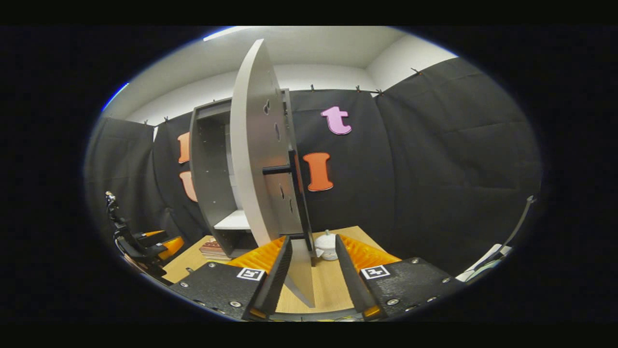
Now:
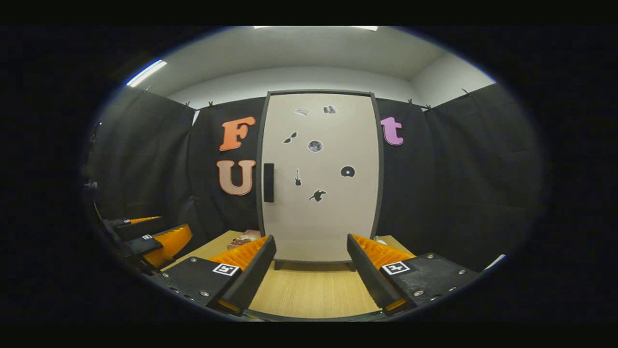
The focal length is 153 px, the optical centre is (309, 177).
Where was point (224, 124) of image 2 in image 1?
[179, 138]
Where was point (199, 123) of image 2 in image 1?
[159, 139]
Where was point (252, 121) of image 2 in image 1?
hidden
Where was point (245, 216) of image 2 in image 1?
hidden
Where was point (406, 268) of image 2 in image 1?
on the gripper
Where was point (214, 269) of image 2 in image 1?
on the gripper
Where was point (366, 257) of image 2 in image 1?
on the gripper
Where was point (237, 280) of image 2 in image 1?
on the gripper
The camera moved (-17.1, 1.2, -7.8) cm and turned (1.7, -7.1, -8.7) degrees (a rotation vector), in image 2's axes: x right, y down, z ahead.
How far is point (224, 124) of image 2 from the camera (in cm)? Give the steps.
Same point in image 1: (179, 138)
Lens distortion: too large to triangulate
Depth by eye ≈ 112.9 cm
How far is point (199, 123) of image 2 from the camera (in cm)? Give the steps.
Same point in image 1: (159, 139)
Lens distortion: too large to triangulate
Depth by eye ≈ 112.1 cm
